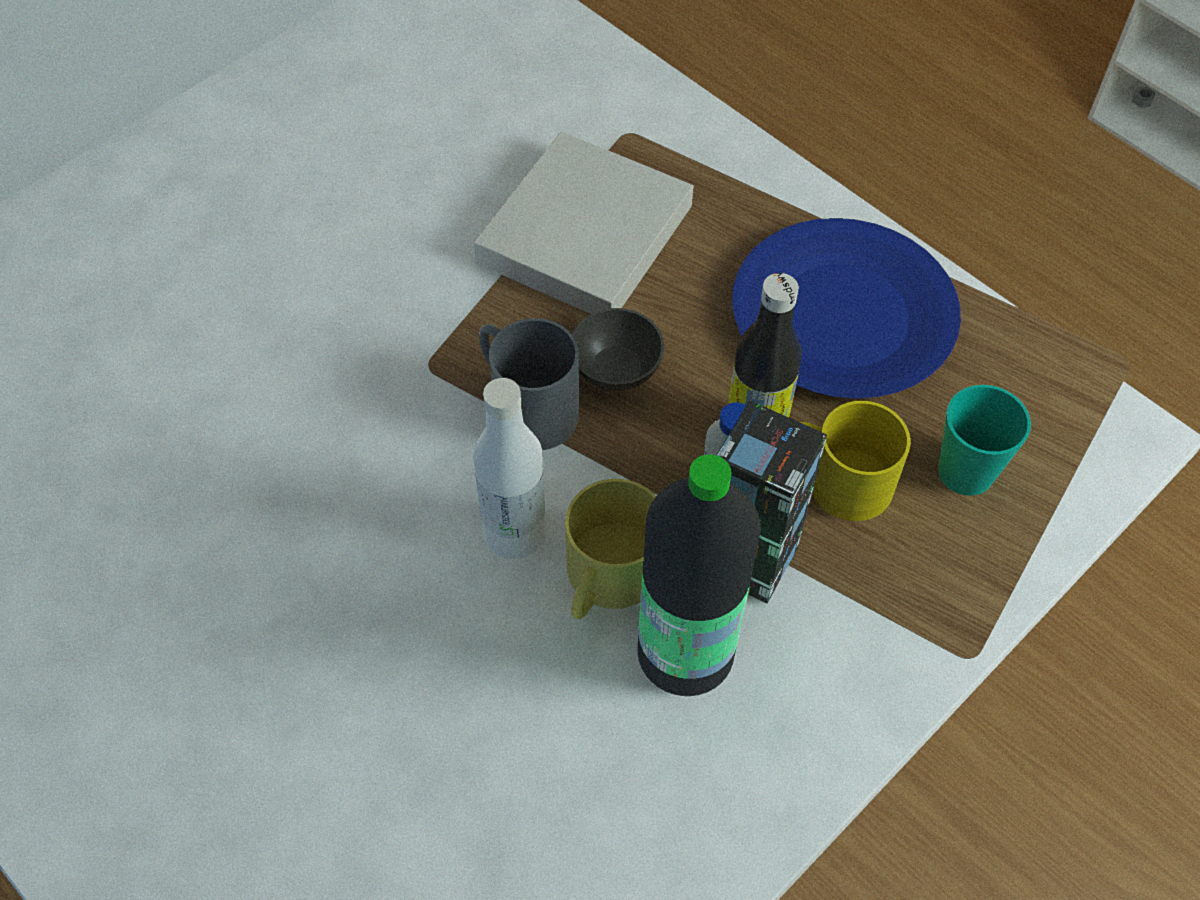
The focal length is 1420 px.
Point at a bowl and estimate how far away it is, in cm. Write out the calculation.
Pixel: (618, 348)
Edge pixels: (579, 356), (663, 340)
Size in the image = √((663 − 579)² + (356 − 340)²) = 86 px
Physical size ≈ 8.7 cm
Distance = focal length × physical size / size in the image = 1420 × 8.7 / 86 = 143.7 cm
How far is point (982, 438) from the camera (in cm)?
137.7
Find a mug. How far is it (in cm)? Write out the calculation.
Pixel: (609, 539)
Edge pixels: (596, 605), (614, 479)
Size in the image = √((614 − 596)² + (605 − 479)²) = 127 px
Physical size ≈ 11.6 cm
Distance = focal length × physical size / size in the image = 1420 × 11.6 / 127 = 129.7 cm
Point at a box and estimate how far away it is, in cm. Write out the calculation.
Pixel: (584, 225)
Edge pixels: (513, 192), (656, 256)
Size in the image = √((656 − 513)² + (256 − 192)²) = 157 px
Physical size ≈ 17.1 cm
Distance = focal length × physical size / size in the image = 1420 × 17.1 / 157 = 154.7 cm
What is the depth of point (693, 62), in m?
3.004
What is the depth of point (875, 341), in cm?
146.5
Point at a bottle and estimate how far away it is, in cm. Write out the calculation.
Pixel: (509, 475)
Edge pixels: (475, 470), (542, 466)
Size in the image = √((542 − 475)² + (470 − 466)²) = 67 px
Physical size ≈ 5.8 cm
Distance = focal length × physical size / size in the image = 1420 × 5.8 / 67 = 122.9 cm
